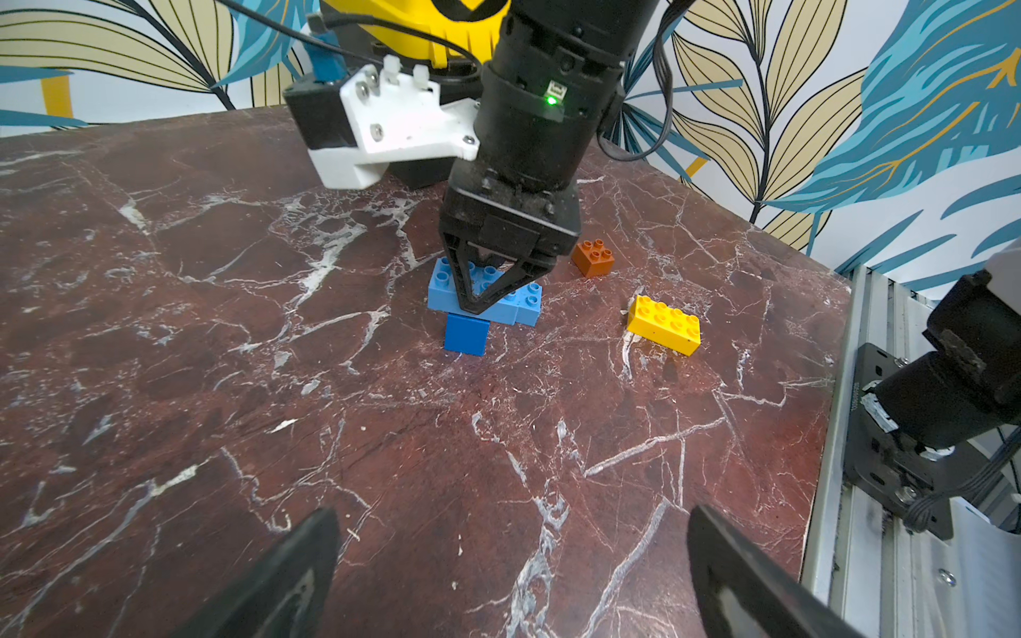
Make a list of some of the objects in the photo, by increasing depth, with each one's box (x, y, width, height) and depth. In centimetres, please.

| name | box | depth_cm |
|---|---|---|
| light blue toy brick | [305, 31, 44, 51] | 16.4 |
| yellow toy brick | [627, 296, 74, 60] | 33.5 |

